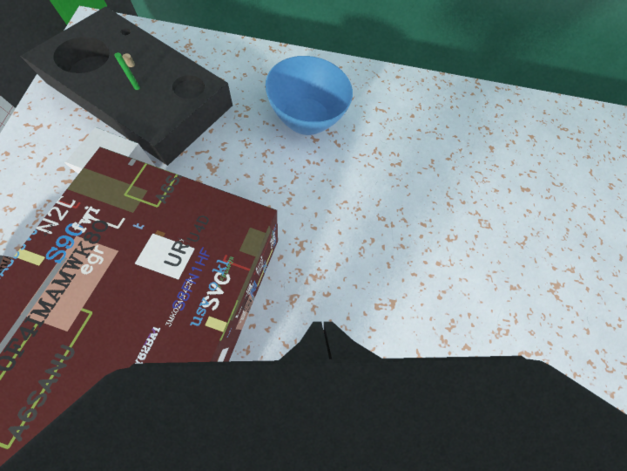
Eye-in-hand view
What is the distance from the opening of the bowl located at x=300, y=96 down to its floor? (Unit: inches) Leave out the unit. 1.6
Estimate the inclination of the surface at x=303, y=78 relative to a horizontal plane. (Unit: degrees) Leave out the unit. 62
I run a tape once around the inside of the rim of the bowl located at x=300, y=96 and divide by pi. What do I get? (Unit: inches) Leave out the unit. 3.7
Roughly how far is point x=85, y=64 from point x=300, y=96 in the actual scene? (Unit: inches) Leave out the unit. 9.9
